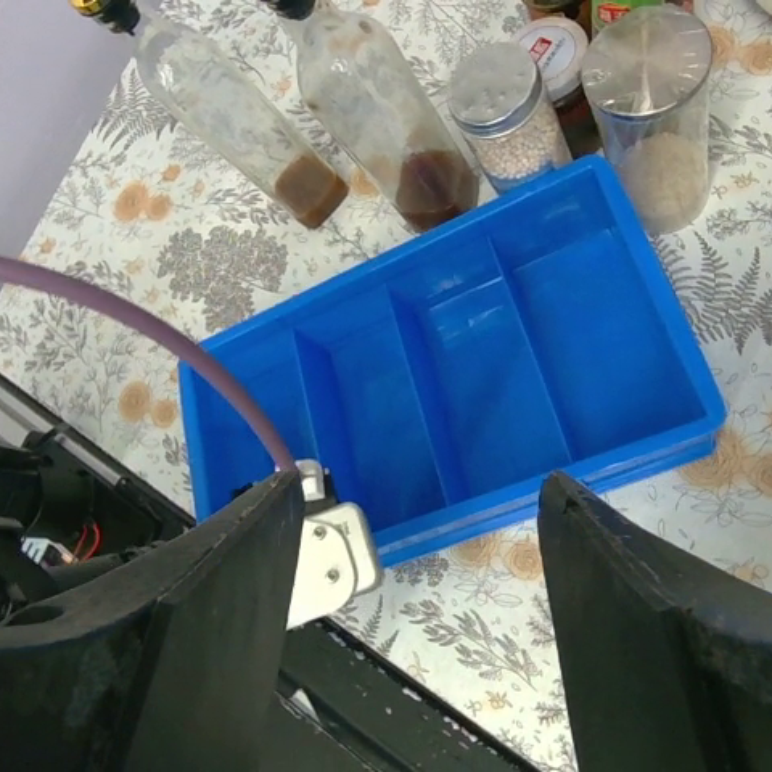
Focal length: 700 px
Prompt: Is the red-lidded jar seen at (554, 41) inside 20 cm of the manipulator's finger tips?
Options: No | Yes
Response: No

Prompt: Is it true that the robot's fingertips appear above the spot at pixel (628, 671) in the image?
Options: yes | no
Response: yes

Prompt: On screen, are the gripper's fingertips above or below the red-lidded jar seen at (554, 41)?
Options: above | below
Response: below

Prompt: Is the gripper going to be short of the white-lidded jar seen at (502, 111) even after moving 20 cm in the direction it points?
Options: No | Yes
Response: Yes

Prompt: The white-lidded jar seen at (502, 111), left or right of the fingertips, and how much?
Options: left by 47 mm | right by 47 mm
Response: right by 47 mm

